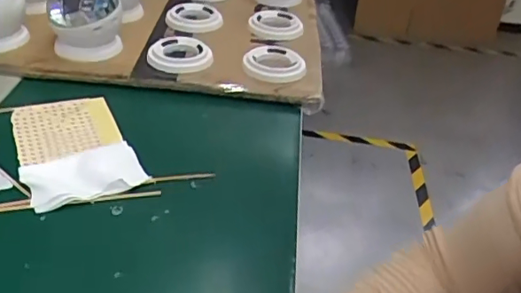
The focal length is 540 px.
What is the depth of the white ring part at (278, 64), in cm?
60.4
